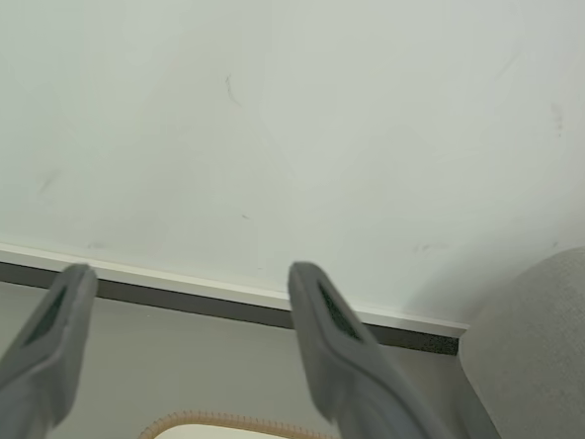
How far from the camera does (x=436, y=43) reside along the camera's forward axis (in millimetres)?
626

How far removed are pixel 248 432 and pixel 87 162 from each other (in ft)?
1.292

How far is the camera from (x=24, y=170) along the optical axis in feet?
1.942

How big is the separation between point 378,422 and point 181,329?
71.1 cm

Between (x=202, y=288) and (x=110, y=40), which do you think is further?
(x=202, y=288)

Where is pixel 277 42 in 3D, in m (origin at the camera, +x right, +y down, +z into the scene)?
(-0.020, -0.208, 0.582)

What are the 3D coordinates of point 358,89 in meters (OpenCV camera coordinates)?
(0.077, -0.160, 0.635)

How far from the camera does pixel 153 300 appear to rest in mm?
750

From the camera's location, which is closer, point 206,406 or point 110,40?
point 110,40

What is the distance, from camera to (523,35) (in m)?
0.644

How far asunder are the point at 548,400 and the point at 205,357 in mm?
431

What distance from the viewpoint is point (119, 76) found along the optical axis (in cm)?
55.9

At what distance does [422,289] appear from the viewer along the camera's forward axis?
84.7cm

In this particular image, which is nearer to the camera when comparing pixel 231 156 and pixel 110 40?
pixel 110 40

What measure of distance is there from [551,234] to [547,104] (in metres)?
0.224

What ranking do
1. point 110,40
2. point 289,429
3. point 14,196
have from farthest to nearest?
point 14,196 → point 110,40 → point 289,429

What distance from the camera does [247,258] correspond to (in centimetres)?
74.4

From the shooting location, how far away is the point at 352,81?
0.630 metres

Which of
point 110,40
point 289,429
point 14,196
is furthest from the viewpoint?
point 14,196

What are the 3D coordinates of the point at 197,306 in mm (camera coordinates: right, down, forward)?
(-155, 142, 775)

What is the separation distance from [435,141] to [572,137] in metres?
0.188

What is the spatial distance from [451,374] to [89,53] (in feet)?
2.516

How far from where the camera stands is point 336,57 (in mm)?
609
